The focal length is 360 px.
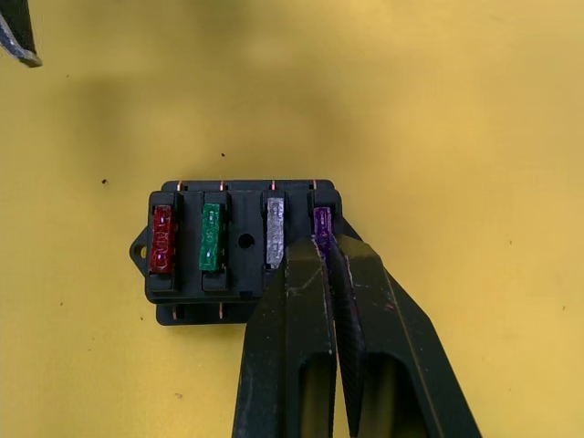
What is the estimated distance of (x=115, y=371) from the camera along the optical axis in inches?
5.09

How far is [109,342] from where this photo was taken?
0.430ft

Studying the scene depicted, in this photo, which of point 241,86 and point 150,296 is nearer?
point 150,296

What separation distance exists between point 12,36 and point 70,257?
0.266 feet

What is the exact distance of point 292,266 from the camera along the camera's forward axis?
0.075 m

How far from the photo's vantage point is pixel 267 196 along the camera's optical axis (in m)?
0.121

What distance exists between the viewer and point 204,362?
13.1 cm

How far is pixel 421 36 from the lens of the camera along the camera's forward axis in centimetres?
17.1

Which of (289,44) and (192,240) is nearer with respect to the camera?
(192,240)

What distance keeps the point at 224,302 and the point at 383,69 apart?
12.5cm

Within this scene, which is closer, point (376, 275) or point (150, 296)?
point (376, 275)

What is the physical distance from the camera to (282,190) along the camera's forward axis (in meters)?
0.124

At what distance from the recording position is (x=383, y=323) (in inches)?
2.48

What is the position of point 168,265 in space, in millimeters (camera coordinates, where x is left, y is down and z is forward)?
(40, 16, 116)

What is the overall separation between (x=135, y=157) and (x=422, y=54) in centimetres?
13.9

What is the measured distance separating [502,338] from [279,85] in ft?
0.461

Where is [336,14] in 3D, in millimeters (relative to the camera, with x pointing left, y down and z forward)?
(-21, -98, 171)
